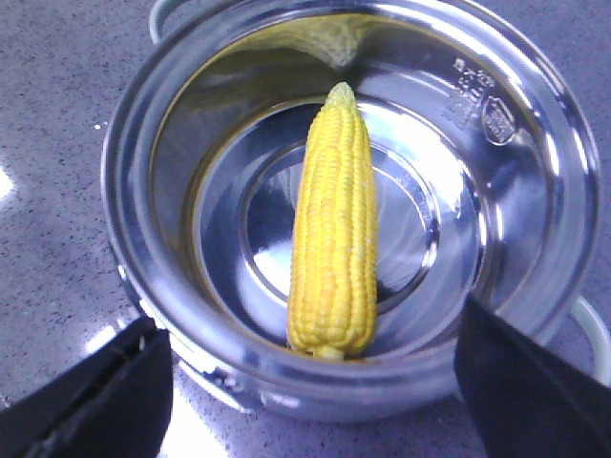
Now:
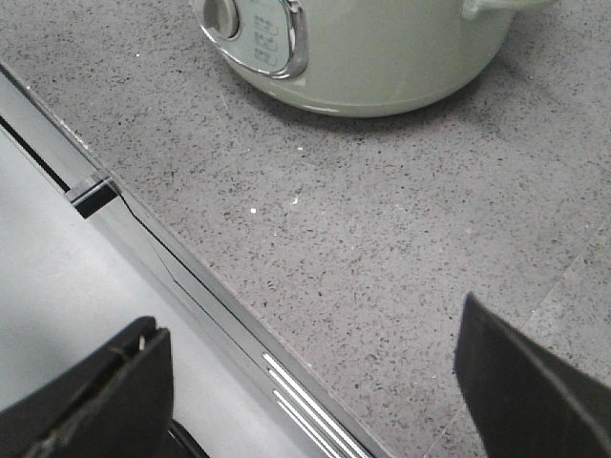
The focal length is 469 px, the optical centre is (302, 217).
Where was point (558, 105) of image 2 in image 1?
hidden
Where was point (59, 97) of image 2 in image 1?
out of view
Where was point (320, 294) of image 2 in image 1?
out of view
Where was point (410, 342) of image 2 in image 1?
out of view
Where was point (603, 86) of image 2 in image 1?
out of view
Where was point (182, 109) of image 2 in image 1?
hidden
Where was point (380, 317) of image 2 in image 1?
out of view
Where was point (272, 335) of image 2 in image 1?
out of view
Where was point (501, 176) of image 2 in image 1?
out of view
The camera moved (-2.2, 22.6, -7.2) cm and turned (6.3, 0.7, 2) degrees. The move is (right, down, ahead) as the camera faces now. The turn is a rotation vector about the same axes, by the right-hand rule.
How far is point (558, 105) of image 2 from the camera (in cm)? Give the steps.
In image 1: hidden, so can't triangulate
Estimated depth ≈ 37.4 cm
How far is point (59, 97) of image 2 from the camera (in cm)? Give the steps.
In image 1: out of view, so can't triangulate
Estimated depth ≈ 37.3 cm
